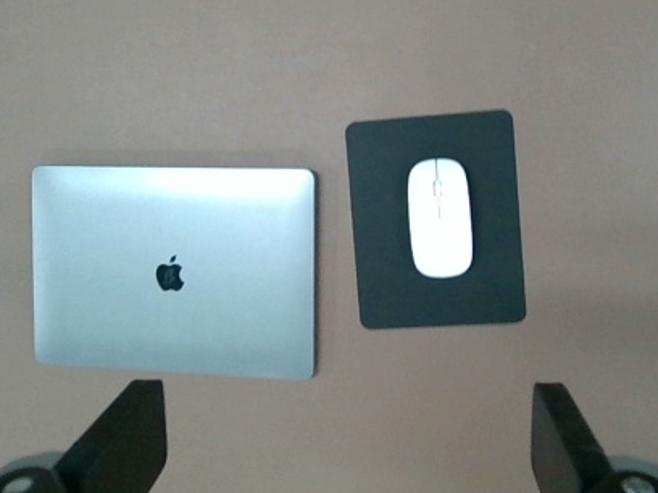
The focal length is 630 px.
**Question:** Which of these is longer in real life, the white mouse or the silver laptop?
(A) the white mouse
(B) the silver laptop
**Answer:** (B) the silver laptop

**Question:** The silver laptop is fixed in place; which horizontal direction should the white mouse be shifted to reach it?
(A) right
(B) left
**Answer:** (B) left

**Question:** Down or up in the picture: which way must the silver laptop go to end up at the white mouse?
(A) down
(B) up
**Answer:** (B) up

